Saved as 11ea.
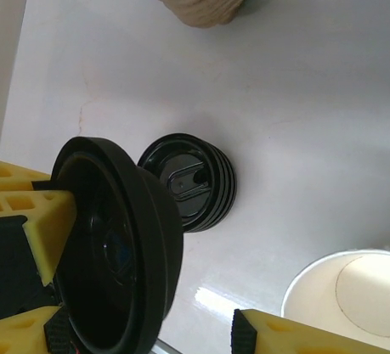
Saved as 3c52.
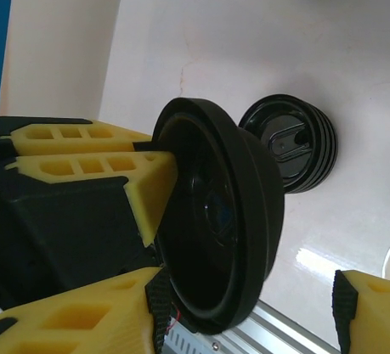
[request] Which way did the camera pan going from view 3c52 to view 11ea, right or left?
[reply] right
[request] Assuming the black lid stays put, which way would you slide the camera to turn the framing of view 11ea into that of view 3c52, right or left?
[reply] left
